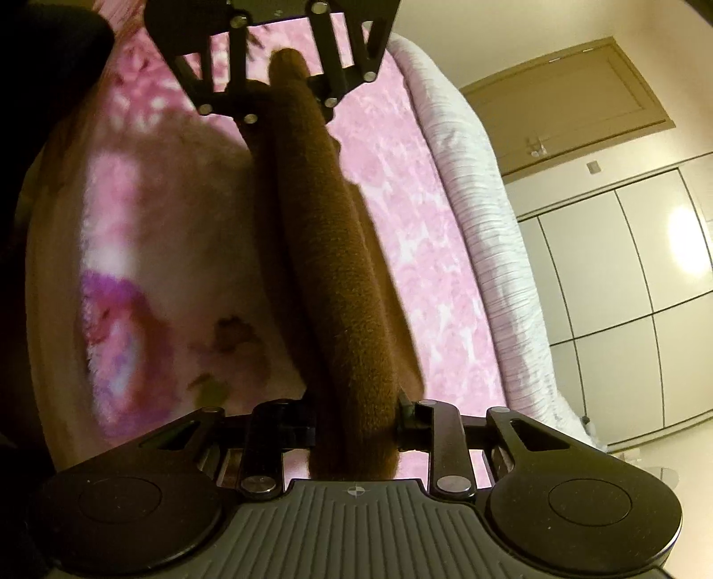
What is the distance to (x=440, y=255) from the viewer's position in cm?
58.3

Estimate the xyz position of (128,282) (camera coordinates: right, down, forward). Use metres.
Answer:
(-0.109, -0.013, 0.129)

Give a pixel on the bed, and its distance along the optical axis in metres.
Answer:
(401,214), 0.482 metres

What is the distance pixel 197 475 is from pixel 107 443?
0.087m

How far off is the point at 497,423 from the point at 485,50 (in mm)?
2380

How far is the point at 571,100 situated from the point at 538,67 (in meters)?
0.341

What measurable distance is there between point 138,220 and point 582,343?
1.988 metres

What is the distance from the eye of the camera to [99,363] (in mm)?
108

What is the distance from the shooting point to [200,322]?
160 mm

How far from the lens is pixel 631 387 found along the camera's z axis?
135.4 centimetres

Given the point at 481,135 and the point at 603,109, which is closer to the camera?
the point at 481,135

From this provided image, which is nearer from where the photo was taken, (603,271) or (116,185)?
(116,185)

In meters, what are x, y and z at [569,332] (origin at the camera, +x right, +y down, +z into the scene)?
(1.195, 0.130, 1.622)

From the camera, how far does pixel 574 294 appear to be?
160.2cm

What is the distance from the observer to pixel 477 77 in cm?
182.8

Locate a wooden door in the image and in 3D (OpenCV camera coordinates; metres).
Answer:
(566,103), at (1.313, -1.309, 1.496)

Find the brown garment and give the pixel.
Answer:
[329,249]

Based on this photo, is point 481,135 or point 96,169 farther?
point 481,135

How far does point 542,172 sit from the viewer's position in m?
1.685

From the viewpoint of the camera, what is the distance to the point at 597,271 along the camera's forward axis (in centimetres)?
152.5
